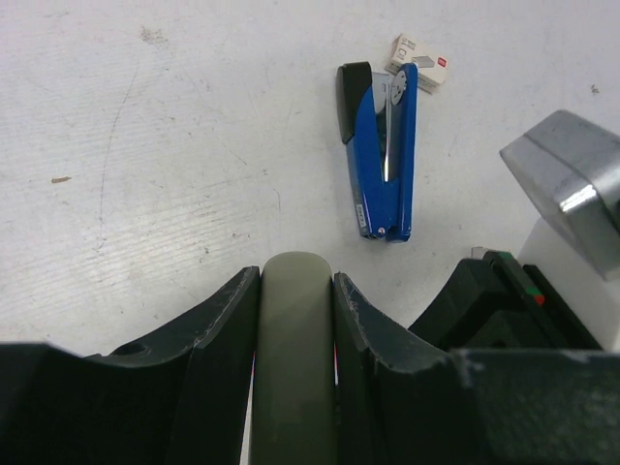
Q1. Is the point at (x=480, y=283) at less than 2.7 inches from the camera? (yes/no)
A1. No

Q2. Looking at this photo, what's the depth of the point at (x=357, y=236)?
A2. 12.7 inches

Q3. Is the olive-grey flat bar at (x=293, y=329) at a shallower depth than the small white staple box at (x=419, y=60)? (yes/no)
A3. Yes

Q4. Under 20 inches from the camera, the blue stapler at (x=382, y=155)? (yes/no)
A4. Yes

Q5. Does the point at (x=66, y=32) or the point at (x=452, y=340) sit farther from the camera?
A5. The point at (x=66, y=32)

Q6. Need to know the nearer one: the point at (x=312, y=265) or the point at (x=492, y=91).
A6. The point at (x=312, y=265)

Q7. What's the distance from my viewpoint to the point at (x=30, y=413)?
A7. 1.3 inches

